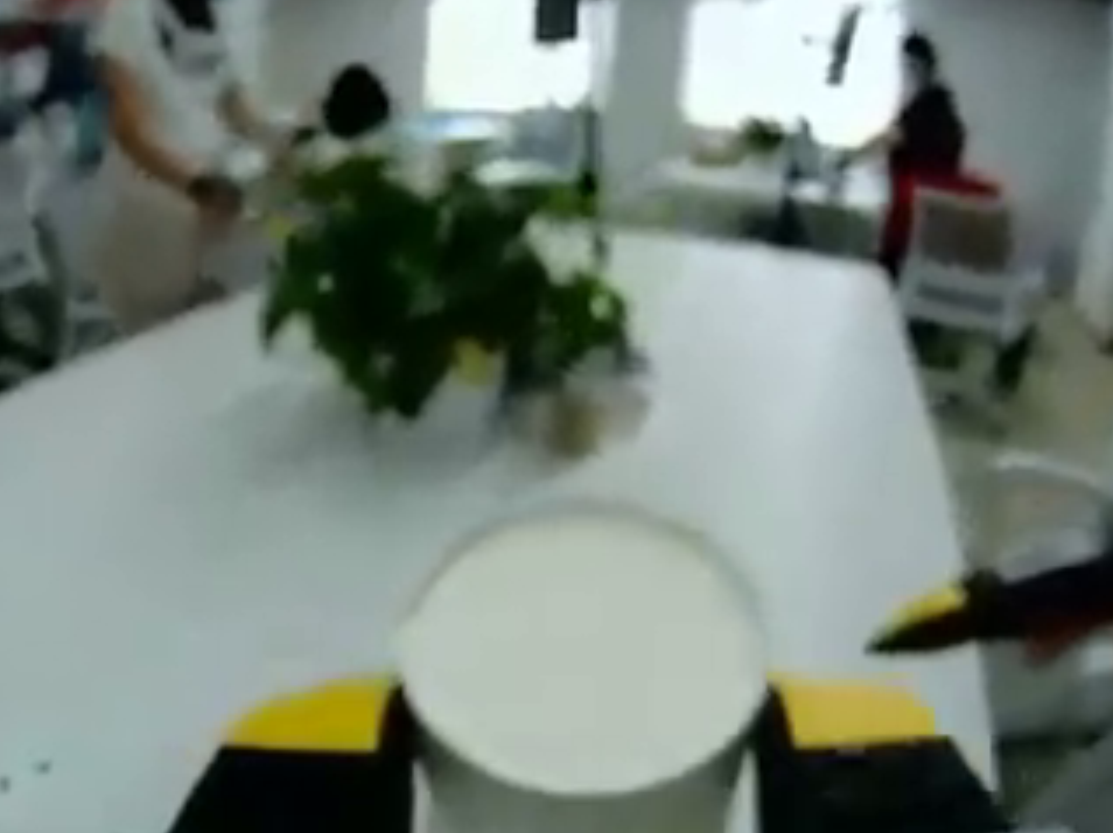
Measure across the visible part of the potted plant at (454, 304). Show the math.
True size ≈ 21.9 cm
Edges: (440, 385), (477, 179)
Size in the image = sqrt((477 - 440)^2 + (385 - 179)^2) = 209 px
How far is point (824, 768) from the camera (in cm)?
7.7
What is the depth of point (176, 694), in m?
0.439
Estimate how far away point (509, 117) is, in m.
5.040
